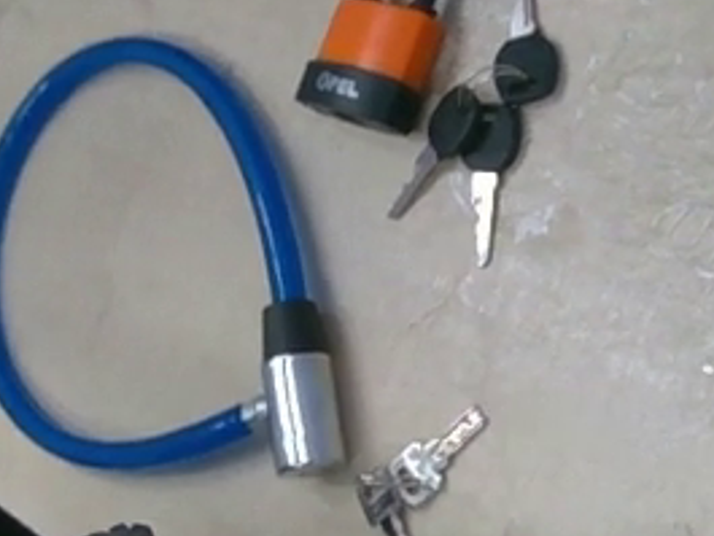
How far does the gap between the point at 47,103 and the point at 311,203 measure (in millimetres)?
173

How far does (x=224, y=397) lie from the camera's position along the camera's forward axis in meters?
0.459

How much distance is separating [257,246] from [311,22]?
0.089m

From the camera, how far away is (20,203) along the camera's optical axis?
0.565m

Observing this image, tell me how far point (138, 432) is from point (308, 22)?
178mm

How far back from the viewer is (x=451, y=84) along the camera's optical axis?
412 millimetres

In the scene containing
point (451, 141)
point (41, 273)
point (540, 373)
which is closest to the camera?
point (540, 373)

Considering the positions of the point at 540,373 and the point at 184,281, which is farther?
the point at 184,281

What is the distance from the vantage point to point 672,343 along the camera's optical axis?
13.47 inches

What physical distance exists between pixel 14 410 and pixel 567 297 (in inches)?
10.63

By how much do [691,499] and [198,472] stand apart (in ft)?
0.675

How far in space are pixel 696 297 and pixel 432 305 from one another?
0.097 meters

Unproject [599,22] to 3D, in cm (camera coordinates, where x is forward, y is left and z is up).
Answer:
(37.6, -7.9, 8.0)

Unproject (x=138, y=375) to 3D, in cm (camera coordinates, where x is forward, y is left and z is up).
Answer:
(49.4, 8.8, -4.4)

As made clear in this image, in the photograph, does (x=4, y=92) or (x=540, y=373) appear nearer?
(x=540, y=373)

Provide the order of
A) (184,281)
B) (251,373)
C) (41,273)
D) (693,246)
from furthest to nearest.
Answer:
1. (41,273)
2. (184,281)
3. (251,373)
4. (693,246)

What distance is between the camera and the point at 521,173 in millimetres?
386

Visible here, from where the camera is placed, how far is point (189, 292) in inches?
18.93

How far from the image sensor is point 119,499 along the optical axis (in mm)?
489

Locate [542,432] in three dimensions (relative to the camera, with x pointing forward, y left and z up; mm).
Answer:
(366, -59, -52)

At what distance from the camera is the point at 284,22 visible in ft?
1.545

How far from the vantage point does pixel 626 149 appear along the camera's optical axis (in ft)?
1.187
